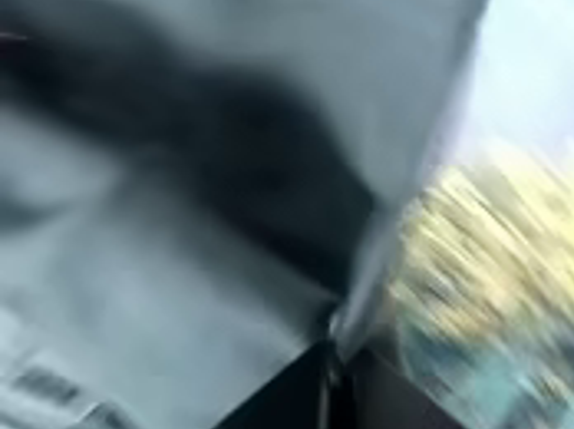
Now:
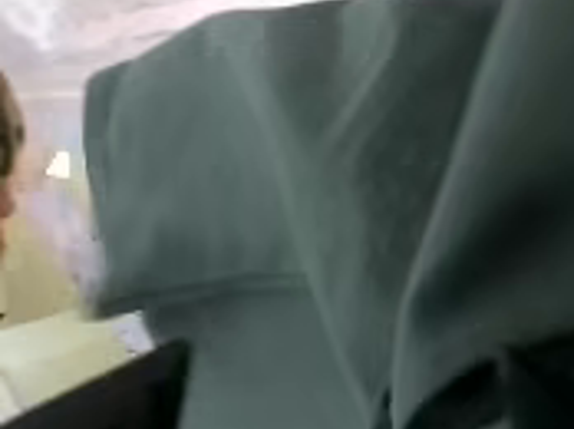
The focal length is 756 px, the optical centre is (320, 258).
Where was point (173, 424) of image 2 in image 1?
on the gripper
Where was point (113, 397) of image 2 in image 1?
on the gripper
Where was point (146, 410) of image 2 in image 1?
on the gripper
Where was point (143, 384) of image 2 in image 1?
on the gripper
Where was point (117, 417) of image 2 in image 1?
on the gripper
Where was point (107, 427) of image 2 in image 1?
on the gripper
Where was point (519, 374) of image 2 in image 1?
on the gripper
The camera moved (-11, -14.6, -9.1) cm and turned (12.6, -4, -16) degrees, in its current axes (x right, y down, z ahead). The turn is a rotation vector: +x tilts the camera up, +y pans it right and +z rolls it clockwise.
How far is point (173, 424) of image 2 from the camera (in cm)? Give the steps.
Match in image 1: it moves with the camera, so can't triangulate
Estimated depth ≈ 16.2 cm
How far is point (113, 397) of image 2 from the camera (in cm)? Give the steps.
Match in image 1: it moves with the camera, so can't triangulate
Estimated depth ≈ 13.3 cm
